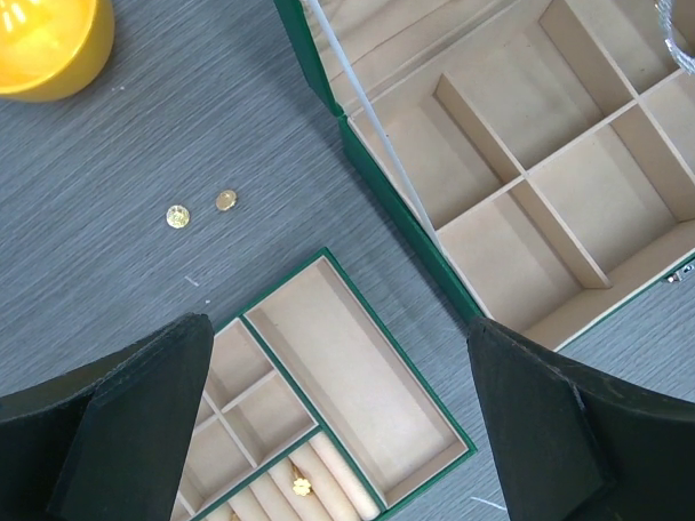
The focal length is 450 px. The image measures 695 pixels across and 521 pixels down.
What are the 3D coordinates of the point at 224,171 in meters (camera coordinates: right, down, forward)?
(-0.083, -0.060, 0.306)

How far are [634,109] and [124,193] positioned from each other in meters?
0.330

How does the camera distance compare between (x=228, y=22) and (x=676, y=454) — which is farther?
(x=228, y=22)

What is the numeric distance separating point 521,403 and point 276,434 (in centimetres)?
21.6

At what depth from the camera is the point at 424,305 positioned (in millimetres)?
294

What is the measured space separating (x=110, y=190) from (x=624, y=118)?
339mm

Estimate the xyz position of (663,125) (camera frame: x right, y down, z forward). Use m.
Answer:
(0.204, -0.087, 0.288)

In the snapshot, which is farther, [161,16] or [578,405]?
[161,16]

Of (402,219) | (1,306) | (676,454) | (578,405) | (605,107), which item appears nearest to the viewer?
(676,454)

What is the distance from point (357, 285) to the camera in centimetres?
29.7

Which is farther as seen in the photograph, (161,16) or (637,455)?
(161,16)

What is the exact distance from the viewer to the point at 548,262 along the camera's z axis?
0.942ft

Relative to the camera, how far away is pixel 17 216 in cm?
31.0

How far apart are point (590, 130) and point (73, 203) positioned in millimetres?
337

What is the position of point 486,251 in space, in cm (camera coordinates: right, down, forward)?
(9.0, -0.5, 28.9)

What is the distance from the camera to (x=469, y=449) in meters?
0.271

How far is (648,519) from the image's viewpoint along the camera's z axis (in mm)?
65

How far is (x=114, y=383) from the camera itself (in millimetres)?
88

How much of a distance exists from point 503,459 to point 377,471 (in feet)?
0.614

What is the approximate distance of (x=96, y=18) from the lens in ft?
0.851

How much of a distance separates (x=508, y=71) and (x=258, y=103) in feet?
0.549

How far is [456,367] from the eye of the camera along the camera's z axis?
0.953 feet

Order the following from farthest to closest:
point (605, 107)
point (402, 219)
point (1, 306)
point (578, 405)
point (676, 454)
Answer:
point (1, 306)
point (605, 107)
point (402, 219)
point (578, 405)
point (676, 454)
